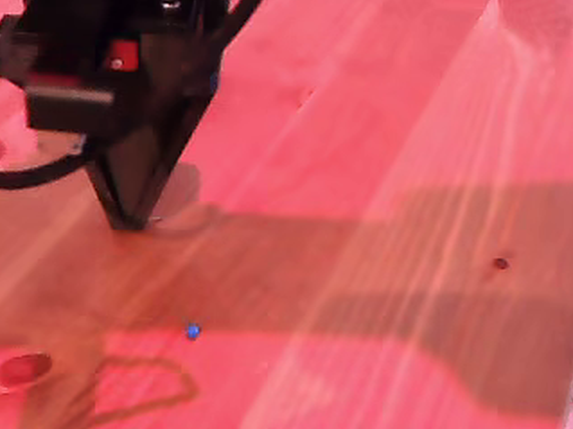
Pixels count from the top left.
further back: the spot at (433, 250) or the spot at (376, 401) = The spot at (433, 250).
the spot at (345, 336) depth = 25.6 cm.
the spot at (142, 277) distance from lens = 26.5 cm.
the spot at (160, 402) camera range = 23.0 cm.
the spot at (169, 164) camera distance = 25.3 cm.
